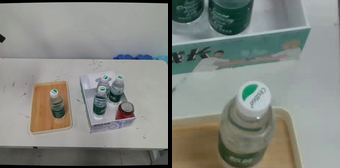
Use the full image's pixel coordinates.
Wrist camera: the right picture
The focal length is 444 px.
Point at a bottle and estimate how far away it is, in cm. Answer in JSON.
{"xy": [246, 135], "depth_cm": 46.1}
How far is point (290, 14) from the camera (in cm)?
64.3
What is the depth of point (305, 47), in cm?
65.0
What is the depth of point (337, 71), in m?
0.637
